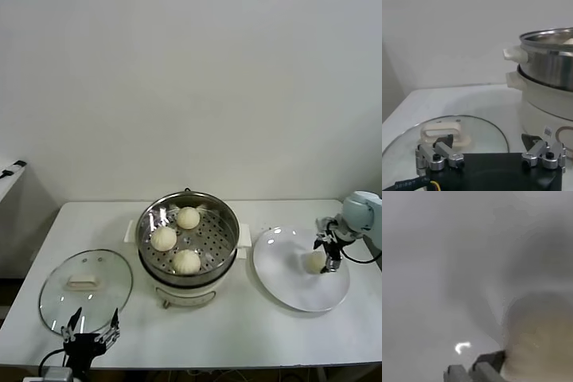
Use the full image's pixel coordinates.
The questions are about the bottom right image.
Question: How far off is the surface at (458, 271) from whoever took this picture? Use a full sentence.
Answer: Relative to the camera, the surface at (458, 271) sits at a depth of 24.2 cm.

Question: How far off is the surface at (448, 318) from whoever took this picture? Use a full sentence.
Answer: Relative to the camera, the surface at (448, 318) sits at a depth of 24.3 cm.

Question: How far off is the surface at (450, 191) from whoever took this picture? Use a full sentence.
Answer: Relative to the camera, the surface at (450, 191) sits at a depth of 23.9 cm.

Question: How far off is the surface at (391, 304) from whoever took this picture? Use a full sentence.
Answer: Relative to the camera, the surface at (391, 304) sits at a depth of 24.6 cm.

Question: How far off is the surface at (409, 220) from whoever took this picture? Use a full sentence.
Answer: Relative to the camera, the surface at (409, 220) sits at a depth of 24.1 cm.

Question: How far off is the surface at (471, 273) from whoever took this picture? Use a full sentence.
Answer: Relative to the camera, the surface at (471, 273) sits at a depth of 24.1 cm.

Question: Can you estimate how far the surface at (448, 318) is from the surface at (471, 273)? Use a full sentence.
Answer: The straight-line distance between the surface at (471, 273) and the surface at (448, 318) is 4.2 cm.

